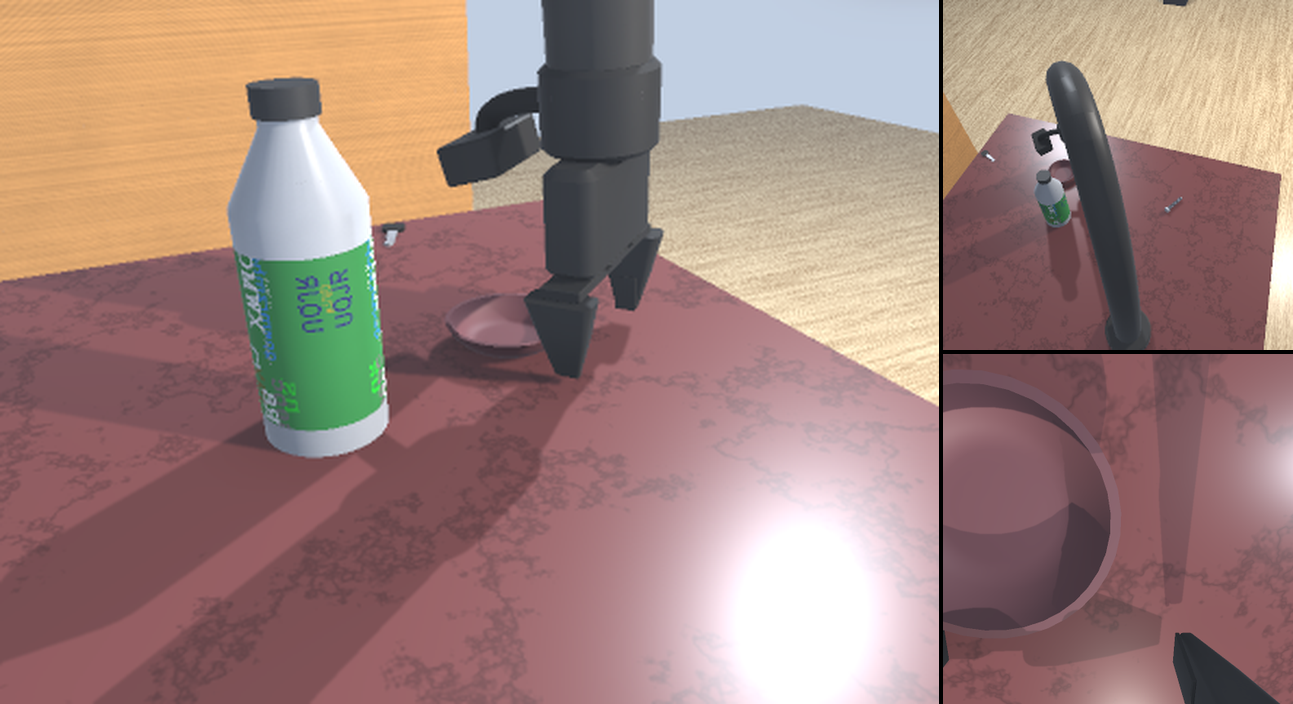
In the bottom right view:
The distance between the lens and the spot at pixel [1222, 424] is 3.6 in.
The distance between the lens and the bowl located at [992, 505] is 3.6 in.
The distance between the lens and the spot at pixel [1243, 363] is 3.4 in.
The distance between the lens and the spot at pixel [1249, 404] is 3.6 in.
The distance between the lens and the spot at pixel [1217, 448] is 3.7 in.
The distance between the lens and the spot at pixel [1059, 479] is 3.5 in.
